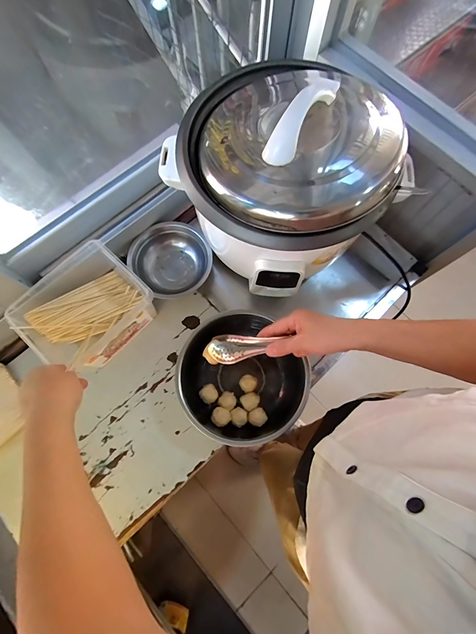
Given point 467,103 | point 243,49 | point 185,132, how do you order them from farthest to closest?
point 467,103 > point 243,49 > point 185,132

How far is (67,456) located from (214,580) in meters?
1.234

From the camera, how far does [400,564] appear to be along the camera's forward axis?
206 mm

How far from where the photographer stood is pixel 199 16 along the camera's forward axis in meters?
0.775

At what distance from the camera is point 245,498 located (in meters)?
1.270

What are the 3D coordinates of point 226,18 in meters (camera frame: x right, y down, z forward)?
(-0.026, -0.699, 0.711)

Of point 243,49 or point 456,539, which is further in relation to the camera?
point 243,49

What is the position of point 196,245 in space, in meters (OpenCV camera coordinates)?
(-0.089, -0.151, 0.642)

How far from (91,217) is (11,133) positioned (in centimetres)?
130.5

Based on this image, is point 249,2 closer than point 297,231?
No

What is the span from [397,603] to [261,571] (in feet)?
4.218

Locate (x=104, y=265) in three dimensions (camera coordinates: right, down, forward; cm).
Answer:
(-26.8, -10.2, 60.7)

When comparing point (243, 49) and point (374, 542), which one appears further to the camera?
point (243, 49)

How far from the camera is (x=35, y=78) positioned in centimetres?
129.1

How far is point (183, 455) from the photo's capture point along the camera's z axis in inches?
21.63

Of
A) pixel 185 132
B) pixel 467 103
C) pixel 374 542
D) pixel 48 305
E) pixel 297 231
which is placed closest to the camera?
pixel 374 542

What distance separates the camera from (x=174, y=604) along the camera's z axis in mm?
1055

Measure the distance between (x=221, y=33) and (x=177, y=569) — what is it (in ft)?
5.626

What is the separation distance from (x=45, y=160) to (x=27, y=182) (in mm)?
171

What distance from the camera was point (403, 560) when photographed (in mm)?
207

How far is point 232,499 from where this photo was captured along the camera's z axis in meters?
1.262

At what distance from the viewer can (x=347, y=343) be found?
15.97 inches

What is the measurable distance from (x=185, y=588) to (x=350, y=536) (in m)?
1.253
